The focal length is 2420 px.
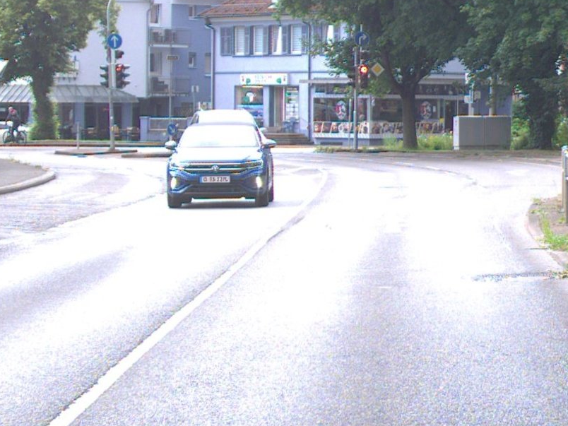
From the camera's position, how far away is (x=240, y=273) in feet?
80.1

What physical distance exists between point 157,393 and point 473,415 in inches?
78.2

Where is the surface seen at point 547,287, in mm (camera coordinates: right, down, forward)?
(2386, 674, 21828)

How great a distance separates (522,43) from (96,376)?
215 feet

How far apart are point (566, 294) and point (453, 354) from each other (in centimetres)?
525

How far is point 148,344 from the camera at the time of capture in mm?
16505

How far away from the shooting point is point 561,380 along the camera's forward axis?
46.3 feet

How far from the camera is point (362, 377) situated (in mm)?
14287

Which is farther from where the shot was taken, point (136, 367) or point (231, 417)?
point (136, 367)

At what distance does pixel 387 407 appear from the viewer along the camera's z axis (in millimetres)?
12802

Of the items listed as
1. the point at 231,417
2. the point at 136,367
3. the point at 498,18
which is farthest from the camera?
the point at 498,18

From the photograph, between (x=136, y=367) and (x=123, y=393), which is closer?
(x=123, y=393)

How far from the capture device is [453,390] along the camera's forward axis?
1354 cm

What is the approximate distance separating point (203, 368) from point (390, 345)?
1861mm

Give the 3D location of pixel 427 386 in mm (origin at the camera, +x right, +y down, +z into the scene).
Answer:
(813, 985, 13803)

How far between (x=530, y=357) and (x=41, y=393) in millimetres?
3312

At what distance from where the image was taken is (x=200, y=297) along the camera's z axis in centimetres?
2105

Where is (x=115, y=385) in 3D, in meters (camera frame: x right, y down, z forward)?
(-0.95, 0.97, 13.87)

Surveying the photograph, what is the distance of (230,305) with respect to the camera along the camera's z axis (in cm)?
2011

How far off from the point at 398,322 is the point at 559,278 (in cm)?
555

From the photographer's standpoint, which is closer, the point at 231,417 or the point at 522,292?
the point at 231,417

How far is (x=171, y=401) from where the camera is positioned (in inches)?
511

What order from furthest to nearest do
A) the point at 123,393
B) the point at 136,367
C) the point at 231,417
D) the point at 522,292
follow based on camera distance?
the point at 522,292, the point at 136,367, the point at 123,393, the point at 231,417
